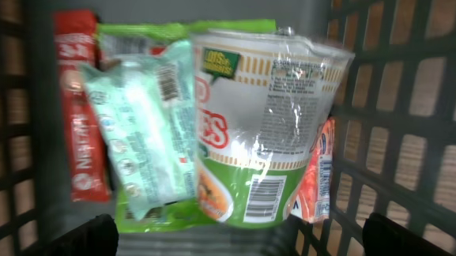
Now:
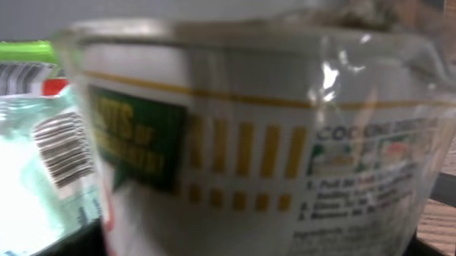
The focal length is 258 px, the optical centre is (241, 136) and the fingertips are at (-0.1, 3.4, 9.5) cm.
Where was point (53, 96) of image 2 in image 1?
[160, 54]
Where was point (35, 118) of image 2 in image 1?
[153, 65]
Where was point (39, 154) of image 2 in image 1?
[156, 82]
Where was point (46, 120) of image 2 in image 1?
[159, 66]
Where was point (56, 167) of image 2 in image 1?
[162, 90]
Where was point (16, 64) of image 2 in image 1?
[132, 37]
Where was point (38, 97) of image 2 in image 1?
[150, 56]
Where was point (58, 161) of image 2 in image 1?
[163, 87]
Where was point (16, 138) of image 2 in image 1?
[147, 74]
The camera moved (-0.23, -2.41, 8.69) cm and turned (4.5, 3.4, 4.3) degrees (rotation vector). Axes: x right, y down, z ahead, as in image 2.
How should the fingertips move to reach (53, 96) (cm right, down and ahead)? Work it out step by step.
Same point in image 1: (160, 54)
Lens distortion: small
Corrected for the turn = (160, 54) rotated by (-4.5, -3.4, -4.3) degrees = (140, 81)
Parallax in x = 140 - 53 = 87 px
Pixels from centre = 140 - 241 = -101 px
Depth = (focal length * move right - pixels from centre * move ahead) / parallax = (258 * (-0.23) - (-101) * 8.69) / 87 = (-59.34 - (-877.69)) / 87 = 818.35 / 87 = 9.4 cm
Right of the camera = (x - centre x) * depth / focal length = (53 - 241) * 9.4 / 258 = -6.8 cm
Down from the camera = (y - centre y) * depth / focal length = (96 - 136) * 9.4 / 258 = -1.5 cm
From the fingertips = (right, down, depth) - fingertips = (-6.8, -1.5, 9.4) - (-0.1, 3.4, 9.5) = (-6.7, -4.9, -0.1) cm
Would closing now pinch that exact spot? no
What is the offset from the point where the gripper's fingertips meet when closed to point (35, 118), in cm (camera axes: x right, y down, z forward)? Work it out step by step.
Same point in image 1: (153, 65)
Lens distortion: small
Corrected for the turn = (153, 65) rotated by (-4.5, -3.4, -4.3) degrees = (133, 92)
Parallax in x = 133 - 35 = 98 px
Pixels from centre = 133 - 241 = -108 px
Depth = (focal length * move right - pixels from centre * move ahead) / parallax = (258 * (-0.23) - (-108) * 8.69) / 98 = (-59.34 - (-938.52)) / 98 = 879.18 / 98 = 9.0 cm
Right of the camera = (x - centre x) * depth / focal length = (35 - 241) * 9.0 / 258 = -7.2 cm
Down from the camera = (y - centre y) * depth / focal length = (118 - 136) * 9.0 / 258 = -0.6 cm
From the fingertips = (right, down, depth) - fingertips = (-7.2, -0.6, 9.0) - (-0.1, 3.4, 9.5) = (-7.1, -4.0, -0.5) cm
Would closing now pinch that exact spot? no
